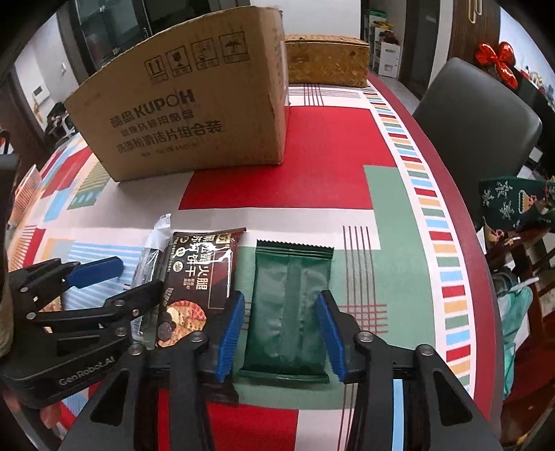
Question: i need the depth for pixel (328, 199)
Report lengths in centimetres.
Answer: Somewhere near 17.3 cm.

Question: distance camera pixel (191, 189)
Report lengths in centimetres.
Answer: 19.6 cm from the camera.

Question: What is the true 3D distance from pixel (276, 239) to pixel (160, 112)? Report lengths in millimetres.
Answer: It's about 149 mm.

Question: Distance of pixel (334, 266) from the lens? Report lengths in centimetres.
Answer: It's 14.4 cm away.

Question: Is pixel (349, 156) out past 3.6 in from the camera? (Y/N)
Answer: Y.

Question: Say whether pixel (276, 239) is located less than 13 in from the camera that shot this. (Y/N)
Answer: Y.

